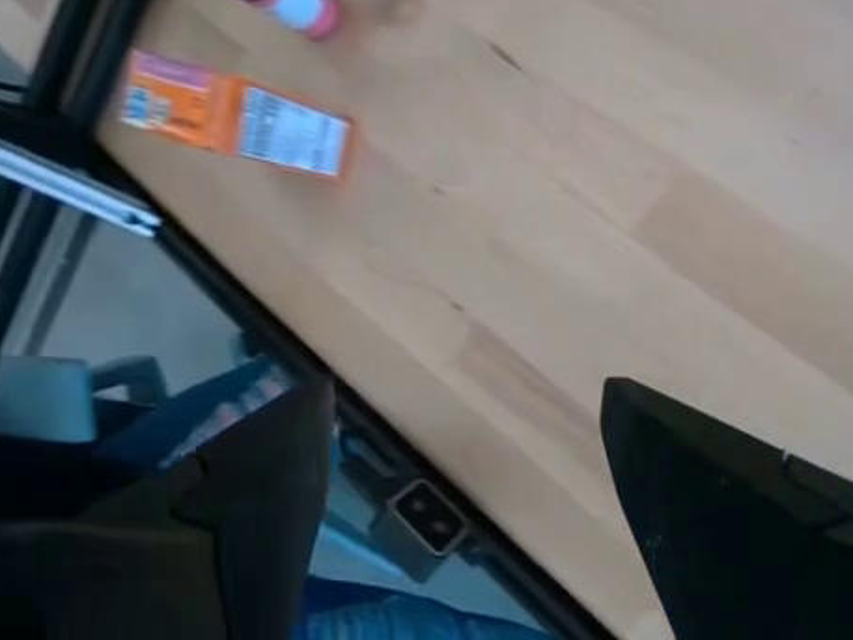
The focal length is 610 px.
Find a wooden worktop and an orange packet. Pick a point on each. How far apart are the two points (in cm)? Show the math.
Wooden worktop: at (719, 211), depth ≈ 31.6 cm
Orange packet: at (237, 122), depth ≈ 31.3 cm
Gap in the image plane ≈ 25.5 cm
Depth gap = 31.6 - 31.3 = 0.3 cm
Total distance = sqrt(gap in the image plane^2 + depth gap^2) = sqrt(25.5^2 + 0.3^2) = 25.5 cm
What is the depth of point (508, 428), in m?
0.374
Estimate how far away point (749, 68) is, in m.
0.306
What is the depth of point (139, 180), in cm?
50.4
